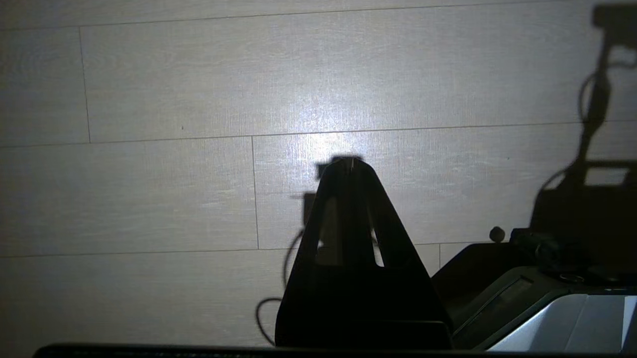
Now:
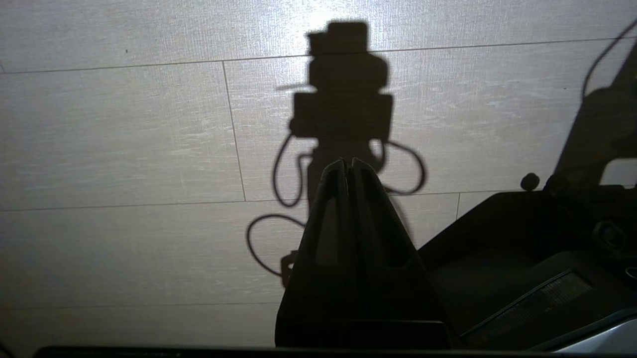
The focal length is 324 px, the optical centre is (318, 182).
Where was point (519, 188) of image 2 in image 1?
[489, 239]
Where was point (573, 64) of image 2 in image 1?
[510, 141]
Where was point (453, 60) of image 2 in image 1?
[421, 138]
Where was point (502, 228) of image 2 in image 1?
[481, 276]
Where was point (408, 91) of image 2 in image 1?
[390, 159]
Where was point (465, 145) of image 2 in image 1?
[439, 202]
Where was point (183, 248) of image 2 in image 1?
[198, 295]
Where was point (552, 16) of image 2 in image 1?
[487, 109]
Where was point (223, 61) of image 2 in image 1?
[252, 136]
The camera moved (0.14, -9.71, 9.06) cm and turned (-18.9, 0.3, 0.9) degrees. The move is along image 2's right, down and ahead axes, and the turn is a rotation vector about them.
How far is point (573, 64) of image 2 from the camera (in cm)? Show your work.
Same point in image 1: (510, 141)
Lens distortion: small
With the camera's turn undone = (510, 141) rotated by (18.9, -0.3, -0.9) degrees = (526, 20)
Disparity in x = 526 - 573 = -47 px
Pixels from centre = 526 - 318 = 208 px
Depth = (focal length * move right - pixels from centre * move ahead) / disparity = (324 * 0.14 - 208 * 9.06) / (-47) = (45.36 - 1884.48) / (-47) = -1839.12 / (-47) = 39.1 cm
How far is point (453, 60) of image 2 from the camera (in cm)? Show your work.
Same point in image 1: (421, 138)
Lens distortion: small
With the camera's turn undone = (421, 138) rotated by (18.9, -0.3, -0.9) degrees = (429, 18)
Disparity in y = 18 - 60 = -42 px
Pixels from centre = 18 - 182 = -164 px
Depth = (focal length * move down - pixels from centre * move ahead) / disparity = (324 * (-9.71) - (-164) * 9.06) / (-42) = (-3146.04 - (-1485.84)) / (-42) = -1660.2 / (-42) = 39.5 cm
